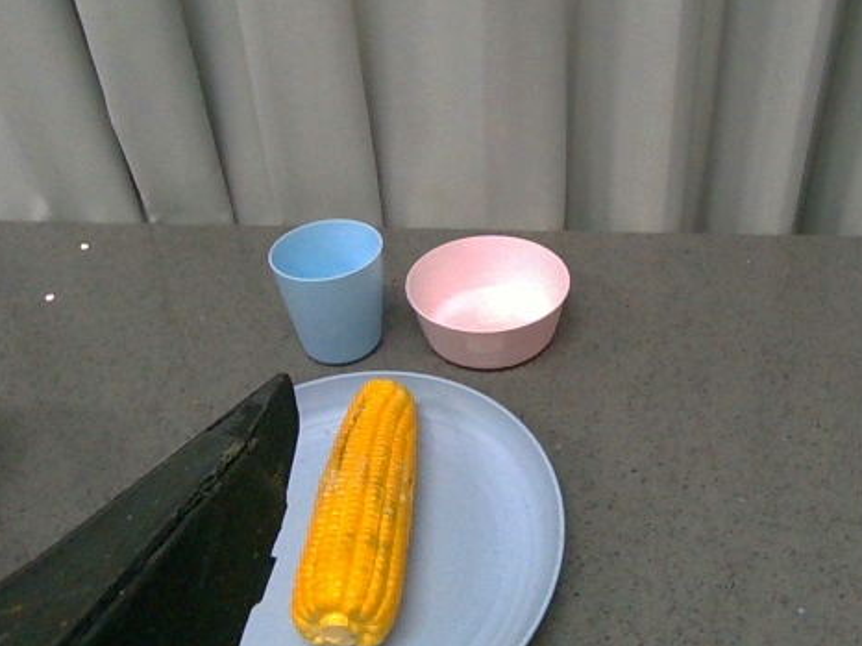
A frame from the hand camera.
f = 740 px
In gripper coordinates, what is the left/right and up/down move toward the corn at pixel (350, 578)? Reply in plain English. The gripper should go 8.7 cm to the left and 22.9 cm down.
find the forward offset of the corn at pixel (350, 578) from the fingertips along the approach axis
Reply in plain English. 12.8 cm.
